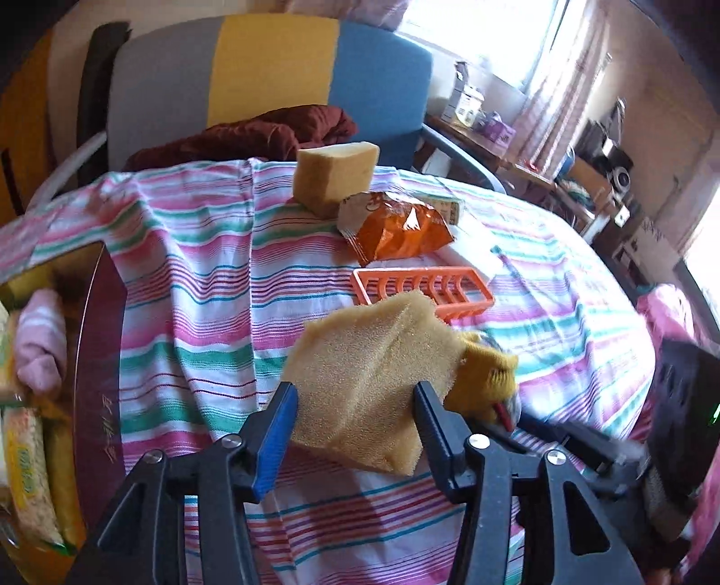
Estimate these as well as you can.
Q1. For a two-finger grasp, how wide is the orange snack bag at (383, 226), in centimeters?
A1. 6.5cm

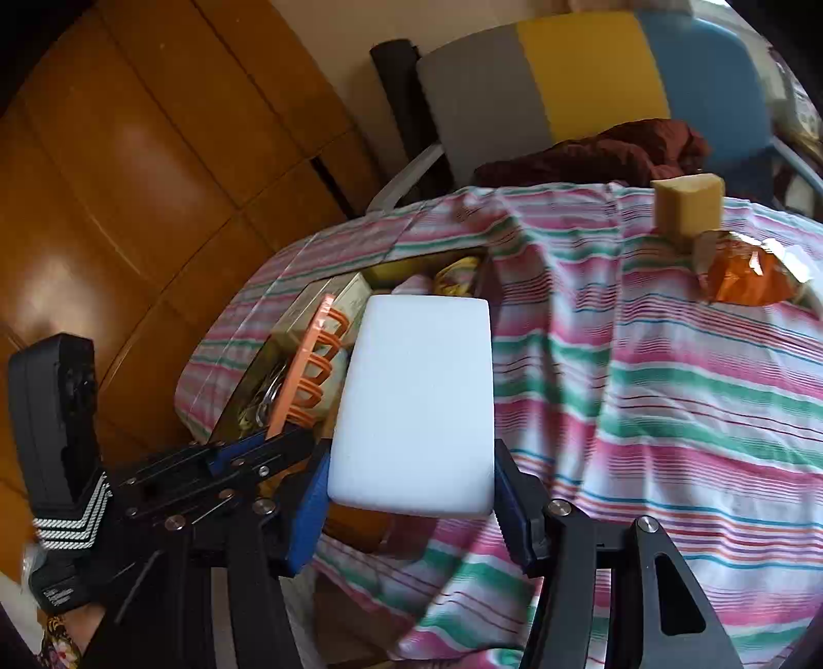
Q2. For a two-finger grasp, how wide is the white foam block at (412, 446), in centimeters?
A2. 5.7cm

